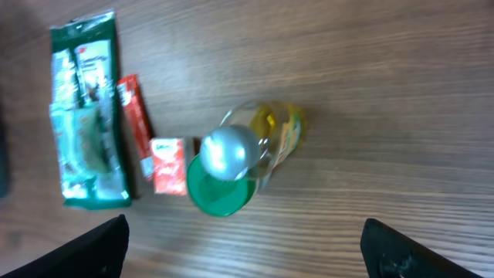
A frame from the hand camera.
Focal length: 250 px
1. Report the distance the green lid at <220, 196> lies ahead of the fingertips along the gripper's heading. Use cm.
approximately 12.0 centimetres
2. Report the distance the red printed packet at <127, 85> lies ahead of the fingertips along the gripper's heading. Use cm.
approximately 28.5 centimetres
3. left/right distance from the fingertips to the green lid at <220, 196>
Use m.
left: 0.023 metres
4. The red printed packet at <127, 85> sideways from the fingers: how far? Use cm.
left: 17.0 centimetres
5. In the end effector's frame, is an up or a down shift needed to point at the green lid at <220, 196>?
down
